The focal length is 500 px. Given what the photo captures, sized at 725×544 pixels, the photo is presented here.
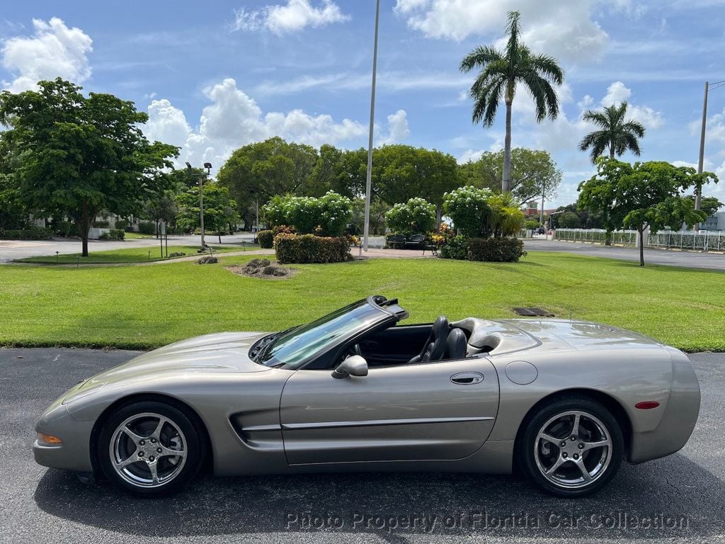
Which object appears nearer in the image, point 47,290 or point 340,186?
point 47,290

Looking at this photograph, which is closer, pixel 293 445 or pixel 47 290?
pixel 293 445

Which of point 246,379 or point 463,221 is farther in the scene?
point 463,221

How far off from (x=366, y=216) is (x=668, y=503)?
21093 mm

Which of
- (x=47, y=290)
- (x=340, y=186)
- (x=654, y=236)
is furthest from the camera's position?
(x=340, y=186)

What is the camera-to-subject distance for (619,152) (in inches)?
1821

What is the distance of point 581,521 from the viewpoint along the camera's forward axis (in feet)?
9.39

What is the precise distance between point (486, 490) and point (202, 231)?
28.8 m

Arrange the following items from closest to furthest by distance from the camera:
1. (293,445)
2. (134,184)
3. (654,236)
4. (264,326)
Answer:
1. (293,445)
2. (264,326)
3. (134,184)
4. (654,236)

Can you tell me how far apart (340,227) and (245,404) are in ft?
56.2

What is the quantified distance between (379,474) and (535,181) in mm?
64087

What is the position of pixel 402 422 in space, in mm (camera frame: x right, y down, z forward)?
(241, 906, 3016)

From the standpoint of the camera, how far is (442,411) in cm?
302

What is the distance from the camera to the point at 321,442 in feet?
9.89

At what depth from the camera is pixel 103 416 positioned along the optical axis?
120 inches

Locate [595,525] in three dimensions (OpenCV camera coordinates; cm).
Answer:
(131, 143, 283)

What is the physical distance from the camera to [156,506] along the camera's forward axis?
2.96 metres

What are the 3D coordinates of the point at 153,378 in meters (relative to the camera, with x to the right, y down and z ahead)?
(-1.32, 0.67, 3.15)

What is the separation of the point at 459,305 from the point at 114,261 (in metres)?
16.8

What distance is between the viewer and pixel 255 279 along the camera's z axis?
14.9 metres

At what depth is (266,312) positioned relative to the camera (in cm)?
1007

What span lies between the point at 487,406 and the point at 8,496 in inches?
116

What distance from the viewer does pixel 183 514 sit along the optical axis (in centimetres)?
288
